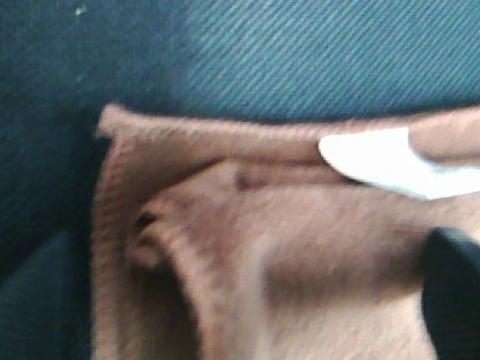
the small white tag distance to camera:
5.4 inches
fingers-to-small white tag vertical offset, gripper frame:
0.4 inches up
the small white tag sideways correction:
1.6 inches to the right
